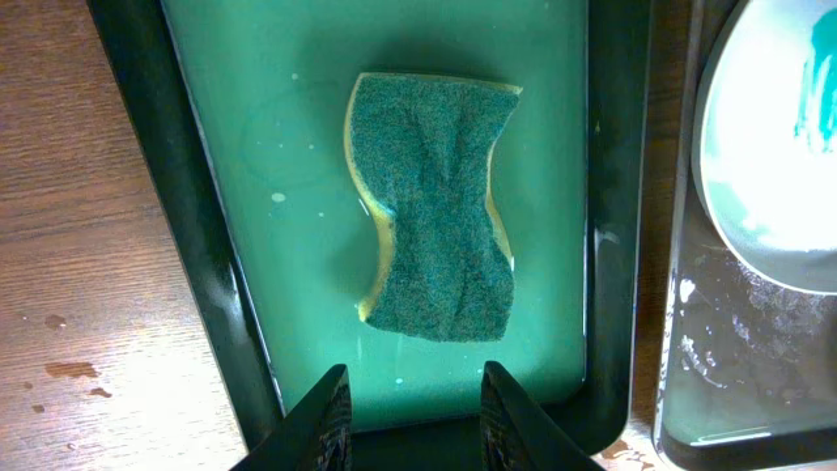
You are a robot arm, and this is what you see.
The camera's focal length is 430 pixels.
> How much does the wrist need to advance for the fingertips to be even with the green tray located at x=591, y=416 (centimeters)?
Approx. 9.3 cm.
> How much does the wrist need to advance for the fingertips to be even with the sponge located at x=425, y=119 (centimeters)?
Approx. 10.1 cm.
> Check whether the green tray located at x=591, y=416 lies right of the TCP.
yes
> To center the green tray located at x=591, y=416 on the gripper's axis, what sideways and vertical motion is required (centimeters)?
Right 9.5 cm; down 11.7 cm.
